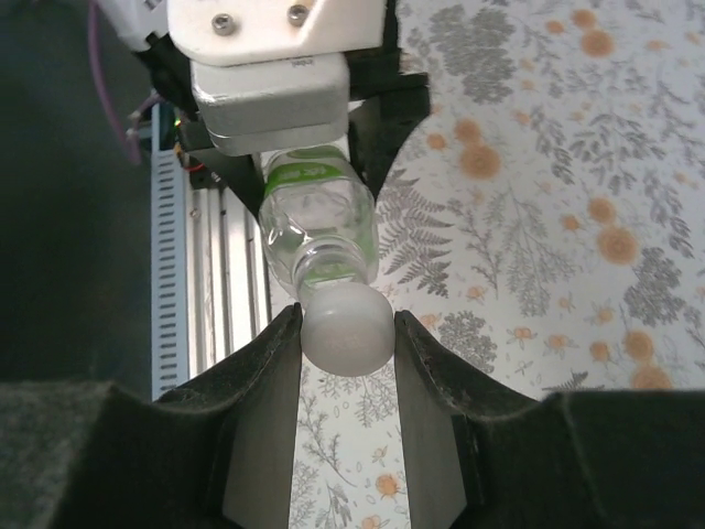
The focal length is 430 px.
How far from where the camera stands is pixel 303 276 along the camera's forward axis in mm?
168

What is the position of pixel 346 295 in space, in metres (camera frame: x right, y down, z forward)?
(-0.003, 0.011, 0.139)

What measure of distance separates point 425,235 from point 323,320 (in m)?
0.358

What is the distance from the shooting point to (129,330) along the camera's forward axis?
475 mm

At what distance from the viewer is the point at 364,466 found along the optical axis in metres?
0.422

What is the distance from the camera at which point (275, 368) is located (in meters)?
0.094

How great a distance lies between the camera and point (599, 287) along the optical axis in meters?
0.453

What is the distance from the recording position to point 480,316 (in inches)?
17.84

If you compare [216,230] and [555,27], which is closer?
[216,230]

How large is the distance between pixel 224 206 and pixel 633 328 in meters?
0.464

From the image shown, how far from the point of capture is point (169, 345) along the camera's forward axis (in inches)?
18.41

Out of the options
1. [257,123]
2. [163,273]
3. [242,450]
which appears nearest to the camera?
[242,450]

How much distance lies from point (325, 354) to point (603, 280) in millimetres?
415

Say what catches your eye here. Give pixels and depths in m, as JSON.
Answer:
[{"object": "white cap", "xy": [347, 332], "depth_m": 0.138}, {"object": "flower-printed table", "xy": [573, 219], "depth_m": 0.474}]

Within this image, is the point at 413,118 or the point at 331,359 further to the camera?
the point at 413,118

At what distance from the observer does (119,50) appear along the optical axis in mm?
579

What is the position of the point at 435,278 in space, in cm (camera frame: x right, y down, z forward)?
(8.7, 1.7, 46.7)

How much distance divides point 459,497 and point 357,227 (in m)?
0.151
